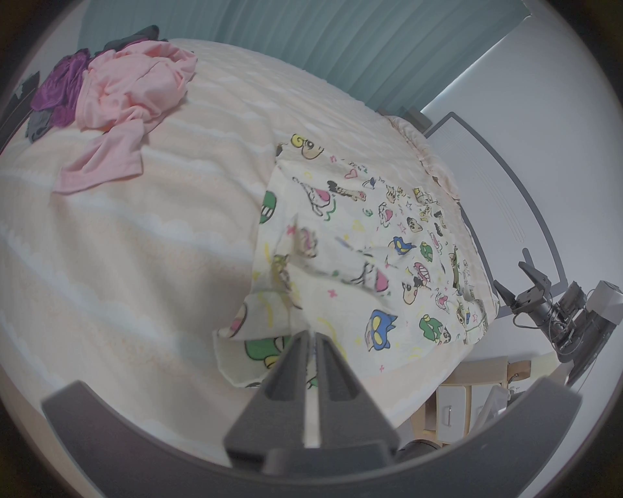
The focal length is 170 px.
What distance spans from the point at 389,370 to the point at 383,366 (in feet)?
0.043

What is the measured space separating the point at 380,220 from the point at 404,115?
1.805 m

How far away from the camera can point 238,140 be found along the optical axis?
0.593 feet

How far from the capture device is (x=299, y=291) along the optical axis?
0.362ft

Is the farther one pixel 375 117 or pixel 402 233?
pixel 375 117

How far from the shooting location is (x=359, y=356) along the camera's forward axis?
0.115 metres

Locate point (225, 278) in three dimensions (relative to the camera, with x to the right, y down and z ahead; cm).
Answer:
(-6.0, 2.1, 11.2)

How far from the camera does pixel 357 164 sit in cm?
26.7

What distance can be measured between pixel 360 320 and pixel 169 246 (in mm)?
156

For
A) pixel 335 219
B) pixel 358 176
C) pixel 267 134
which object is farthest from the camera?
pixel 358 176

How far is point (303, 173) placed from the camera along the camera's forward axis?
19.5cm

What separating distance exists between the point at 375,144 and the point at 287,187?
1.493 feet

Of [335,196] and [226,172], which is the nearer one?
[226,172]

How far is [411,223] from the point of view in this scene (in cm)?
31.3

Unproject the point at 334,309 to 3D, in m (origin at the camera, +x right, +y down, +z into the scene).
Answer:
(0.018, 0.044, 0.116)

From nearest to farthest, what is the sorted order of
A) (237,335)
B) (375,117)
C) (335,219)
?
(237,335)
(335,219)
(375,117)

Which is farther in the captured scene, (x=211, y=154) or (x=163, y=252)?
(x=211, y=154)

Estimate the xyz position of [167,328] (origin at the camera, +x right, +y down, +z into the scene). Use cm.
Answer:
(-8.9, 5.0, 7.9)

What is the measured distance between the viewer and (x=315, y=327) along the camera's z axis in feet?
0.341

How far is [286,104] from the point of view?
295 mm

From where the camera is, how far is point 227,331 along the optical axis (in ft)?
0.305

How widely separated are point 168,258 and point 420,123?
186.0cm

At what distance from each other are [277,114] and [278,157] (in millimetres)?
152
